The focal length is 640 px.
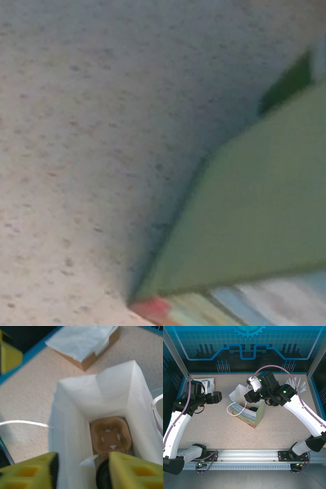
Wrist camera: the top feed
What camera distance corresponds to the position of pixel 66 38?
41.6 centimetres

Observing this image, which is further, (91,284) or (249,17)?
(249,17)

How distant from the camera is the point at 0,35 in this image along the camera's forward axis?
40.1 centimetres

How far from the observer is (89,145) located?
402 mm

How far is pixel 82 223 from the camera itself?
0.388m

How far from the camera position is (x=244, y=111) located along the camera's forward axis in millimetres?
448

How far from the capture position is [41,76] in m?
0.403

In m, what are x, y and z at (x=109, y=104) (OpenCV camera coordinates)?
(-0.035, -0.038, 0.415)

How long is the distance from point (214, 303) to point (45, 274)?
0.128 metres

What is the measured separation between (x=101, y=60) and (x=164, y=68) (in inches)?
1.73

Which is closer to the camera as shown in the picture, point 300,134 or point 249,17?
point 300,134

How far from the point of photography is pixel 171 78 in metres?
0.435

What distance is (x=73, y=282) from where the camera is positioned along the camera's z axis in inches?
14.81

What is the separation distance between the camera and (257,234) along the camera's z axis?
26.5 centimetres

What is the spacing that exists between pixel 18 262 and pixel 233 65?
0.664 feet

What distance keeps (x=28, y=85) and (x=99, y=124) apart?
51 mm

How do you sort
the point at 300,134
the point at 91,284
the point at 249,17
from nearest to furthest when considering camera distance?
the point at 300,134 → the point at 91,284 → the point at 249,17

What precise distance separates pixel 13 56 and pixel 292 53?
0.204 m

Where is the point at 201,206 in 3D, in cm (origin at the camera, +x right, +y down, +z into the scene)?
(2.1, 2.4, 36.0)

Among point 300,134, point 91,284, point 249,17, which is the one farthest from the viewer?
point 249,17

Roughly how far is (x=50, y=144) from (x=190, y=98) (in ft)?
0.338

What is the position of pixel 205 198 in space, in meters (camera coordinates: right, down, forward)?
(0.023, 0.019, 0.362)
